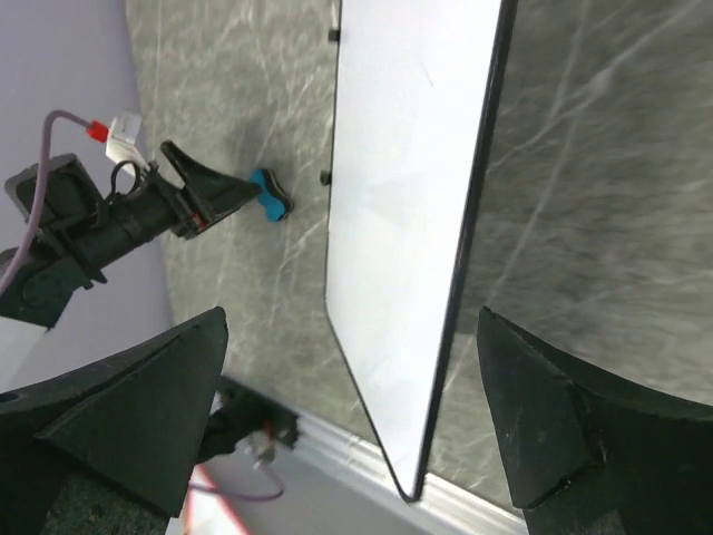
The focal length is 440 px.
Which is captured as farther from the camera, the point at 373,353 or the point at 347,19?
the point at 347,19

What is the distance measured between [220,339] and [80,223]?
0.39 metres

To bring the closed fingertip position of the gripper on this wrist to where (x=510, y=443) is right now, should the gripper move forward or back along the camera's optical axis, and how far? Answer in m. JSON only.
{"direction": "back", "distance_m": 0.035}

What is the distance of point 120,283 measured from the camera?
2.703ft

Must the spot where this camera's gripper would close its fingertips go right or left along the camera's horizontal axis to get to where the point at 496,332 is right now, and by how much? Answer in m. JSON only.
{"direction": "right", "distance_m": 0.043}

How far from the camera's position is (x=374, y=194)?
13.41 inches

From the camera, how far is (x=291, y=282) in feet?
2.03

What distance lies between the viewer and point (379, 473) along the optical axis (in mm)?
596

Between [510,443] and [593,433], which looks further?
[510,443]

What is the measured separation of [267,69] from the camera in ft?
1.81

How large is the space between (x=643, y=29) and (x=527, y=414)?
335 mm

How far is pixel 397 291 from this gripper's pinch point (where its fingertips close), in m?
0.15

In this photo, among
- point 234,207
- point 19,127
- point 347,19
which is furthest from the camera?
point 19,127

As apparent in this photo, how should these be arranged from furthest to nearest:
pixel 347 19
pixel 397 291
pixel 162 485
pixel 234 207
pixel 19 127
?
1. pixel 19 127
2. pixel 234 207
3. pixel 347 19
4. pixel 397 291
5. pixel 162 485

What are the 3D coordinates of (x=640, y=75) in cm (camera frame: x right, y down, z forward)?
(20.2, -14.0, 31.9)

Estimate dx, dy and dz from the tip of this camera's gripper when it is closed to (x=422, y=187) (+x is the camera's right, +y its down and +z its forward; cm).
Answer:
(3.9, -6.4, 10.7)

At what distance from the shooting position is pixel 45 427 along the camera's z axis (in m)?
0.07

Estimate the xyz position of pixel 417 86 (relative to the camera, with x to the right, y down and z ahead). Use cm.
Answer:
(3.1, -10.7, 26.2)

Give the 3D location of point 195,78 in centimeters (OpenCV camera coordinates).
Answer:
(-25.4, -27.9, 64.9)

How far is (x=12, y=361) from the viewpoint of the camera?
41.6 cm

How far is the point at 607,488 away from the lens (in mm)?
69

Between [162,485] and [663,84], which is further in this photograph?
[663,84]

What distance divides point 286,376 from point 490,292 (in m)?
0.38

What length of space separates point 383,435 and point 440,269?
0.16 meters

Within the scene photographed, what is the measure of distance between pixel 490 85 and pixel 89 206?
0.42 m

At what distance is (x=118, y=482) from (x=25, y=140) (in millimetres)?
797

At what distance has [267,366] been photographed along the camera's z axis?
0.71 metres
